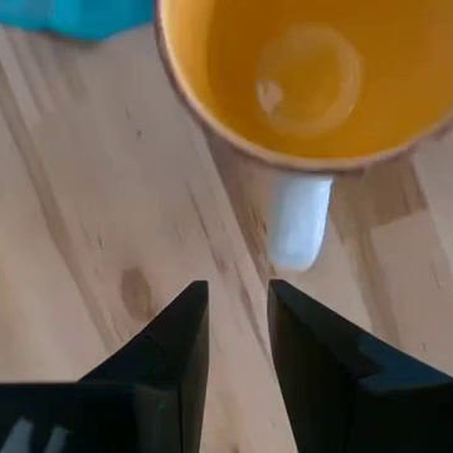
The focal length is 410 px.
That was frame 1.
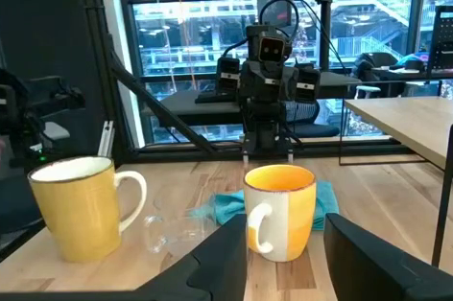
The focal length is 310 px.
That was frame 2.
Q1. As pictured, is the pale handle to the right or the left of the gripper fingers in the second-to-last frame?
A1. Right

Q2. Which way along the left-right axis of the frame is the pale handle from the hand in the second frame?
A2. Left

